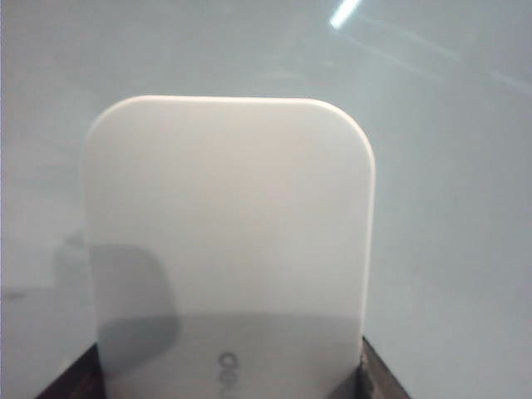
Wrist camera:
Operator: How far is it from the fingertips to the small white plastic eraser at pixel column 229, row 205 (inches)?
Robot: 1.5in
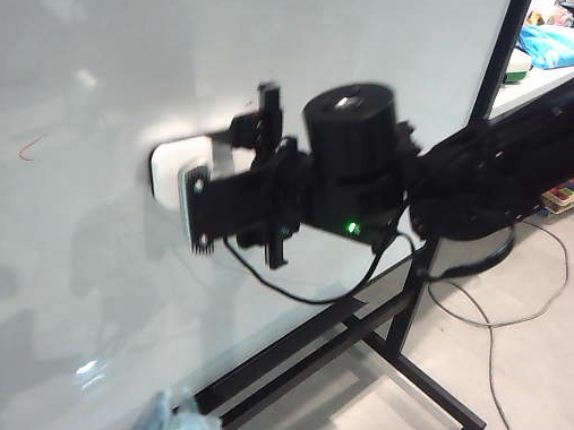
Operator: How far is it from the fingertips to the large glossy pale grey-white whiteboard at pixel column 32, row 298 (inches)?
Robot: 17.4in
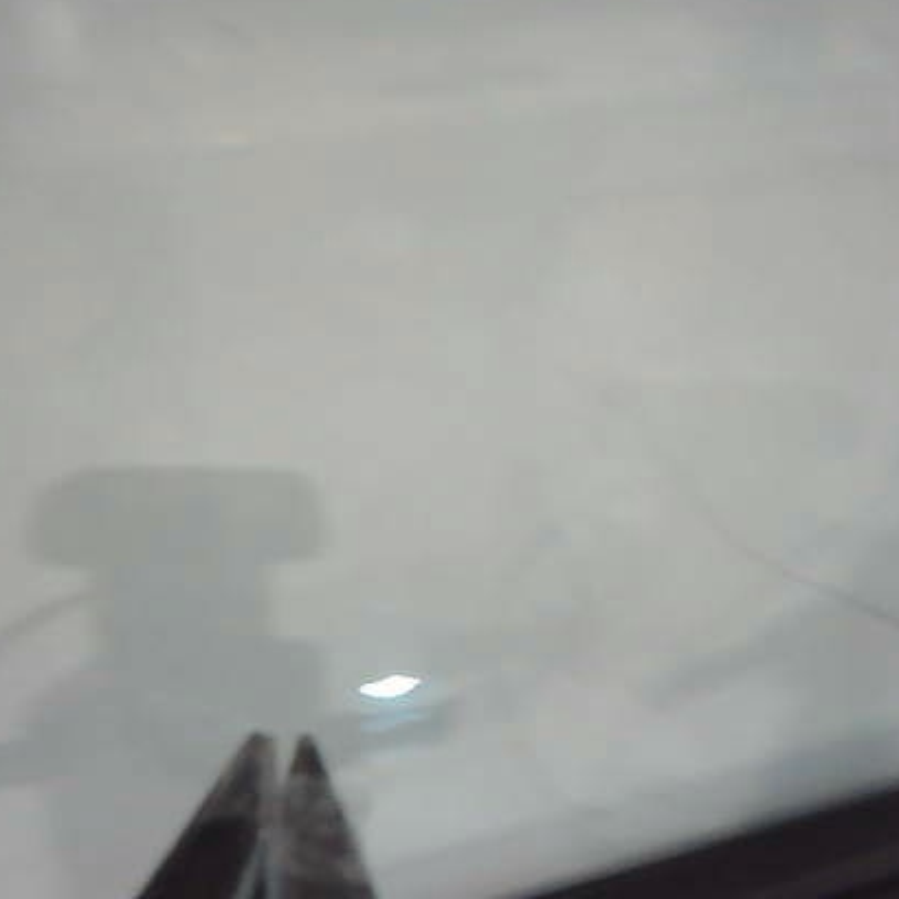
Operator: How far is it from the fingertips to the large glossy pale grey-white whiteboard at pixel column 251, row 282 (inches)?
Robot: 9.4in
